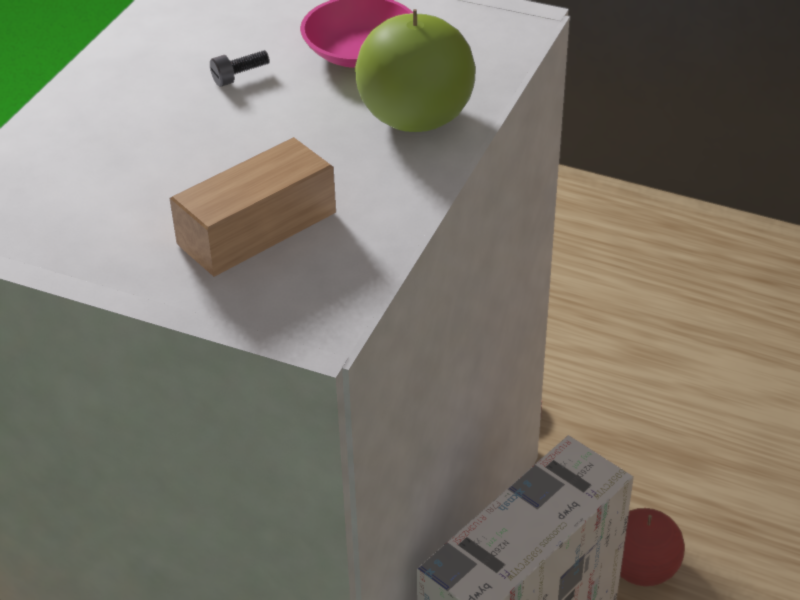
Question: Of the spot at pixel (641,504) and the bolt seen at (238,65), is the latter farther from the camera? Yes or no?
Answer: no

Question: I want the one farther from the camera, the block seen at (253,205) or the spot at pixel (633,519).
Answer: the spot at pixel (633,519)

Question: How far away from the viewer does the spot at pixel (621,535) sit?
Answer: ~40.9 in

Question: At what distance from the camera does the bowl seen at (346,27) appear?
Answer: ~38.2 in

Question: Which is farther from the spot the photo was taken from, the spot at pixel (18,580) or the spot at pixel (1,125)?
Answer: the spot at pixel (1,125)

